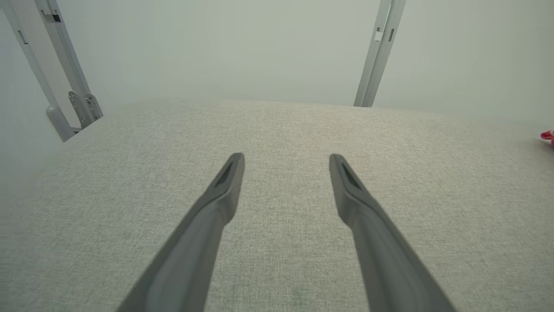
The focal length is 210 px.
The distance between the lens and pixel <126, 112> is 395 millimeters.
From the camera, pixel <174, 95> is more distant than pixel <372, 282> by 698 millimeters.
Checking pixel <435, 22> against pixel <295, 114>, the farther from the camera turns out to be pixel <435, 22>.
